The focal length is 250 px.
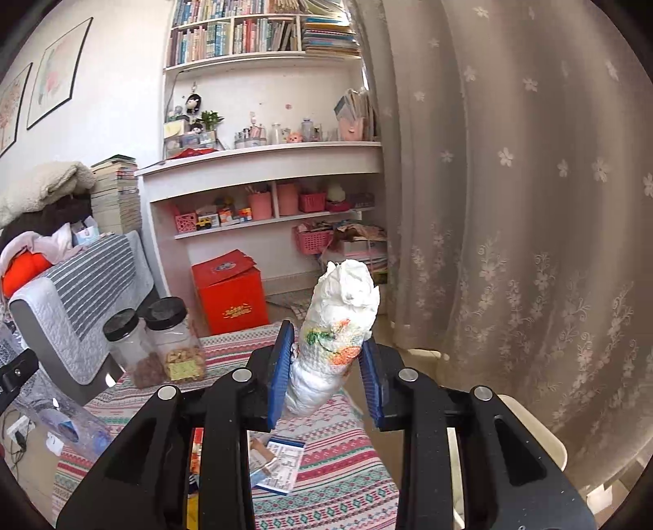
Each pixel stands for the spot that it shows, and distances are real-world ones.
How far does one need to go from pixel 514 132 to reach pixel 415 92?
1.147 feet

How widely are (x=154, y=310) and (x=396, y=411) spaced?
513mm

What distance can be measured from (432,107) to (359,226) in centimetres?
60.9

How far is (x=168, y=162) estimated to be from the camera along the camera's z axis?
65.7cm

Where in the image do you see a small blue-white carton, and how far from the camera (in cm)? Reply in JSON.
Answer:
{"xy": [281, 461], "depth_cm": 28.7}

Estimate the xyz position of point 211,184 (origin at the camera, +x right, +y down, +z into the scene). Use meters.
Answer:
(-0.409, -0.290, 0.789)

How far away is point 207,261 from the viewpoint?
1.173 metres

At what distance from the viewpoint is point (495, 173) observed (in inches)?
16.65

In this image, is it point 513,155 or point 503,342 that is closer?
point 513,155

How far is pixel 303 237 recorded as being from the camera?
48.69 inches

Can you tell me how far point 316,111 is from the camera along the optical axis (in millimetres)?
1208

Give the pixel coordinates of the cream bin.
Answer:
[545, 436]

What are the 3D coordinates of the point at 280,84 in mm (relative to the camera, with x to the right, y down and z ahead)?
(-253, -994, 1099)

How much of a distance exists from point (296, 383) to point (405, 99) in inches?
31.59

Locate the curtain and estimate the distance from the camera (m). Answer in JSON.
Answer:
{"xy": [510, 204], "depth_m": 0.425}

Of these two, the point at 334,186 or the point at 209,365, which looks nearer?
the point at 209,365

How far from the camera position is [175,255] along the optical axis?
1002 millimetres

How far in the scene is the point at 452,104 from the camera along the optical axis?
533 millimetres

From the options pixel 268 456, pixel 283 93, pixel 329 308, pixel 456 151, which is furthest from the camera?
pixel 283 93

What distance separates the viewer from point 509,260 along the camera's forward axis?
0.463m
